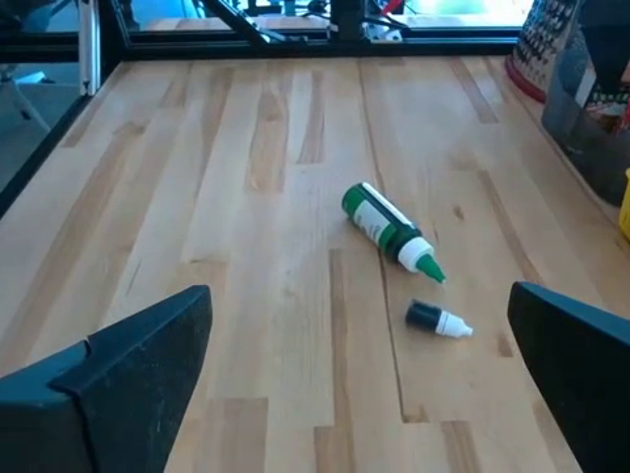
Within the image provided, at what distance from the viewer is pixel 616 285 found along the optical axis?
0.34m

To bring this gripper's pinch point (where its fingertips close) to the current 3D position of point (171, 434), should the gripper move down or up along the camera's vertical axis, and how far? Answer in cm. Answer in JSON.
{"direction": "down", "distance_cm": 2.2}

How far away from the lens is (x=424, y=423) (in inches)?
10.69

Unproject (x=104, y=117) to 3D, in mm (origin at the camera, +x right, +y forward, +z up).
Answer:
(-270, 554, 153)

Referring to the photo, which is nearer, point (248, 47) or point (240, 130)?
point (240, 130)

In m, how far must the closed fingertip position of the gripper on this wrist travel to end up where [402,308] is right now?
0.24

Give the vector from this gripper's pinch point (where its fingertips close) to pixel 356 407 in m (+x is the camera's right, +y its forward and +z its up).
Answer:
(0.013, 0.172, -0.095)

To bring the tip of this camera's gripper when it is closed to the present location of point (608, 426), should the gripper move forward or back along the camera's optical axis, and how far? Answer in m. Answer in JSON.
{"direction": "back", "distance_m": 0.034}

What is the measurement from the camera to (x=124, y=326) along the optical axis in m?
0.08

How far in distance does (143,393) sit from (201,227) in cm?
34.1

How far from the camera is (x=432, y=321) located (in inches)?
12.17

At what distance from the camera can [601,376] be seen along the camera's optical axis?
76mm

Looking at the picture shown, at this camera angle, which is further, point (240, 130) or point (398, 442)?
point (240, 130)

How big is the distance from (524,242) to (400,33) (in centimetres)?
45.2

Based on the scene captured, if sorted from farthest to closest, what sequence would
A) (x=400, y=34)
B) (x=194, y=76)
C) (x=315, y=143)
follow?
(x=400, y=34) > (x=194, y=76) > (x=315, y=143)

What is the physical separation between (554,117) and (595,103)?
0.220 ft

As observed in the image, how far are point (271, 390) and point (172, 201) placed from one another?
0.750ft

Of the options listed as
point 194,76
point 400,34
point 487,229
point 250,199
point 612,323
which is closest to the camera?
point 612,323

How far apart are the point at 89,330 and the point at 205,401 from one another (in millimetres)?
113

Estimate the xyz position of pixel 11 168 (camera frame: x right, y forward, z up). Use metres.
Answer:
(-1.363, 1.946, 0.304)

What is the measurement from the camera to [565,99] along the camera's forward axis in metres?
0.47

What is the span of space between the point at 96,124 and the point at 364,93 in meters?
0.35

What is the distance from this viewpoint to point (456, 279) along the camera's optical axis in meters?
0.35

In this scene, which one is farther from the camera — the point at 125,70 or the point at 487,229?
the point at 125,70

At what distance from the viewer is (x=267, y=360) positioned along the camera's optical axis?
30.7 cm

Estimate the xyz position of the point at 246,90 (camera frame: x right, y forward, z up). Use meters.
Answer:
(-0.096, 0.598, 0.205)

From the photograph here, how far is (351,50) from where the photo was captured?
0.67 m
